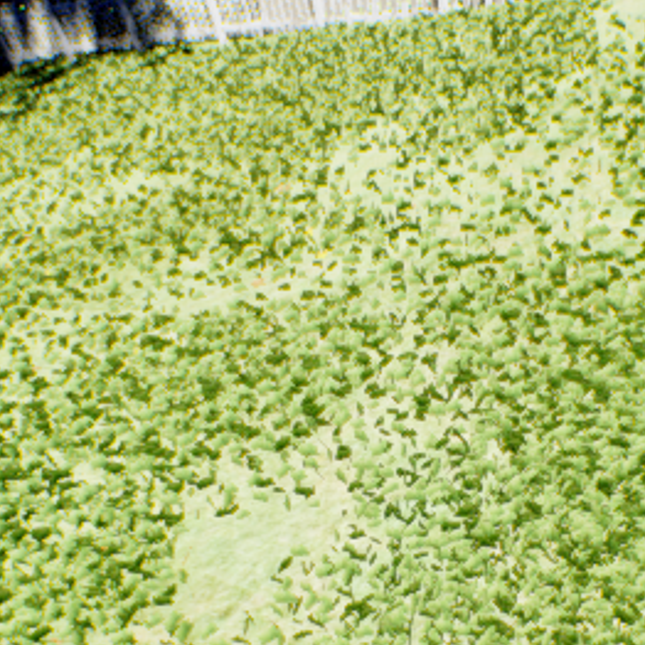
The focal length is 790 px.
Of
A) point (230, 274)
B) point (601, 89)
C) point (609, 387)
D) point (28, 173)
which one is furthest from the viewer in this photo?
point (28, 173)

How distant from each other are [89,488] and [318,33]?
11853 mm

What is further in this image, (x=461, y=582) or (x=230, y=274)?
(x=230, y=274)

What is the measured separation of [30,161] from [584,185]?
8.74m

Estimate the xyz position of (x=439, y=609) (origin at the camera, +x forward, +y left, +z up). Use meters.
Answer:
(3.44, -0.54, -1.33)

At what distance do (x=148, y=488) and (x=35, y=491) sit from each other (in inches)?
33.0

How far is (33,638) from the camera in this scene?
12.8ft

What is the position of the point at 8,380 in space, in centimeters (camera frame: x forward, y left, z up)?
(648, 242, -52)

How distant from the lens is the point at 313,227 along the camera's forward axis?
24.4 feet

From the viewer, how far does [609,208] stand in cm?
645

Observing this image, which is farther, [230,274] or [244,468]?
[230,274]

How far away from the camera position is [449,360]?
5049 mm

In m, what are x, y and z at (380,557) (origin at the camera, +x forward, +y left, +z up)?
(3.86, -0.30, -1.20)

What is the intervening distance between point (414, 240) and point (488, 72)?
4.15 meters

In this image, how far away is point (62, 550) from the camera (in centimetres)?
432

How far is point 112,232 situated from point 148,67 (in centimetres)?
958

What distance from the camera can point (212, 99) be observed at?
1282cm

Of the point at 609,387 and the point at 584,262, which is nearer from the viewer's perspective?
the point at 609,387

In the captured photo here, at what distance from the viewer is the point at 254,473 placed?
4562 mm

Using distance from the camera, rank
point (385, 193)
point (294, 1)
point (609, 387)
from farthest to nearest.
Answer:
point (294, 1) > point (385, 193) > point (609, 387)

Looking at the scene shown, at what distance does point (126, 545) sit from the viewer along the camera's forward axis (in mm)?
4295

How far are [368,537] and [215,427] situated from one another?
1544 mm

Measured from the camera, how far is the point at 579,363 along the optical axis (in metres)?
4.77
